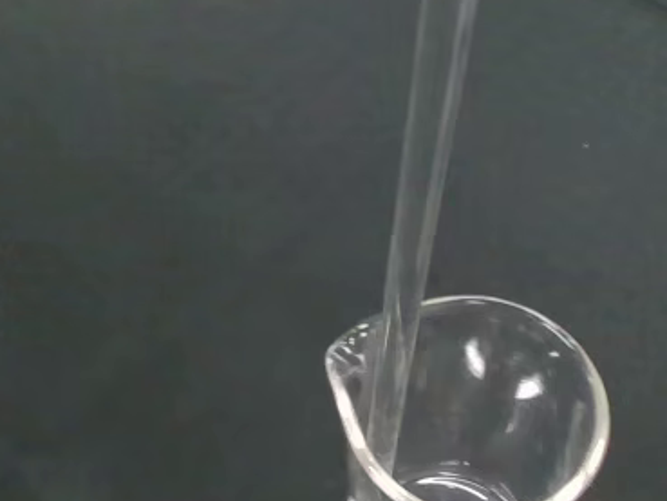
Question: Guess how far the spot at (217, 132) is from the lens.
Options: 47.4 centimeters | 22.4 centimeters | 10.6 centimeters
Answer: 47.4 centimeters

Question: Range to the spot at (98, 340)?
Options: 40.7 centimeters | 20.5 centimeters
Answer: 40.7 centimeters

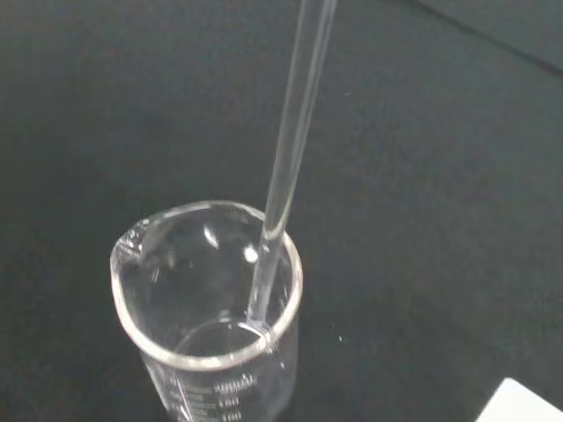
Question: Guess how far the spot at (108, 84) is from the lens.
Options: 30.1 centimeters | 20.4 centimeters | 13.8 centimeters | 44.4 centimeters
Answer: 44.4 centimeters

Question: Range to the spot at (451, 209)?
Options: 11.0 centimeters | 20.6 centimeters | 38.5 centimeters
Answer: 38.5 centimeters

